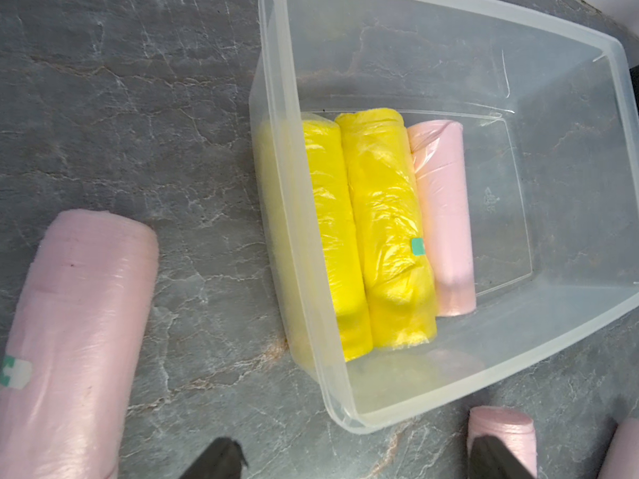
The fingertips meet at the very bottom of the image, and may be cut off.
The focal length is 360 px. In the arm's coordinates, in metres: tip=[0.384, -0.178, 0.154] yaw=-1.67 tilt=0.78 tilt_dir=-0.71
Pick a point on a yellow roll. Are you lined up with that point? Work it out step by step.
Yellow roll: pixel (374, 137)
Going straight down, the gripper lands at: (233, 375)
Gap right in the image: about 0.066 m
Gap up in the image: about 0.133 m
Image right, in the arm's axes = (cos(yaw), sin(yaw)) = (cos(-1.67), sin(-1.67)) = (-0.099, -0.995)
Image up, in the arm's axes = (-sin(yaw), cos(yaw)) = (0.995, -0.099)
Move = gap right * image right + gap up * image up = 0.066 * (-0.099, -0.995) + 0.133 * (0.995, -0.099) = (0.126, -0.079) m
New position = tip + move = (0.384, -0.178) + (0.126, -0.079) = (0.510, -0.257) m
Distance to move = sqrt(0.126^2 + (-0.079)^2) = 0.149 m
Lined up (within 0.02 m)? 0.149 >= 0.02, so no
